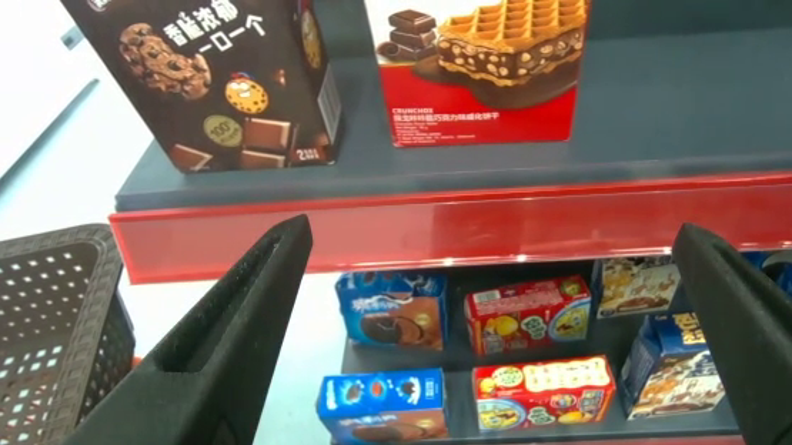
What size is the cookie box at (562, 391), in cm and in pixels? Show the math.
Actual size ≈ 12.9 cm
Edges: (476, 400), (615, 387)
Size in pixels = √((615 − 476)² + (400 − 387)²) = 140 px
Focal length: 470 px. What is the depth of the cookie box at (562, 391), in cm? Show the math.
Distance from the camera = focal length × actual size / size in pixels = 470 × 12.9 / 140 = 43.3 cm
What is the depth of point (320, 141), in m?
0.22
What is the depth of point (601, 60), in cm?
26.8
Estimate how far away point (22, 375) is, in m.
0.35
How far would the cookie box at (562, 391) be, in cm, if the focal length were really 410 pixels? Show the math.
Distance from the camera = focal length × actual size / size in pixels = 410 × 12.9 / 140 = 37.8 cm
